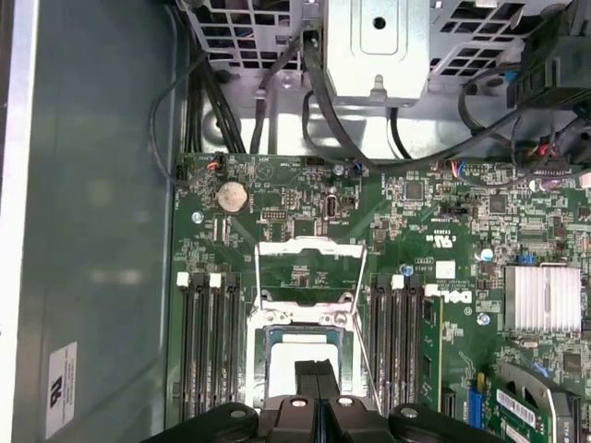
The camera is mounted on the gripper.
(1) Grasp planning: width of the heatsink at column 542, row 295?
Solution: I'd estimate 4.8 cm.
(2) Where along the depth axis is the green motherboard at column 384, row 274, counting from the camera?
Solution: Its depth is about 24.6 cm.
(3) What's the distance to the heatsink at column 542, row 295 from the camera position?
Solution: Somewhere near 23.7 cm.
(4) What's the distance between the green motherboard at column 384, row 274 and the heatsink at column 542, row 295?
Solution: 10.3 cm
